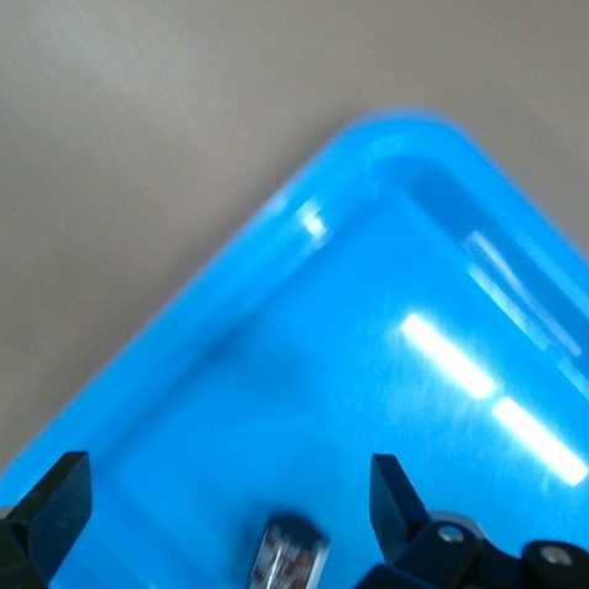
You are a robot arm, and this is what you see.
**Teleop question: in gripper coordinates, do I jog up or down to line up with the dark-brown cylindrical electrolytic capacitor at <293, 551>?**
down

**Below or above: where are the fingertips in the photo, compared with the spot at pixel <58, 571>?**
above

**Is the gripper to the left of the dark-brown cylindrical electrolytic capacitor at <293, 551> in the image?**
yes

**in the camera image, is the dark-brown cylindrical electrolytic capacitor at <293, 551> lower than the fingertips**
yes

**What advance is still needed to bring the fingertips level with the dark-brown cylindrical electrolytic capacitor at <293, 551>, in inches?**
1.0

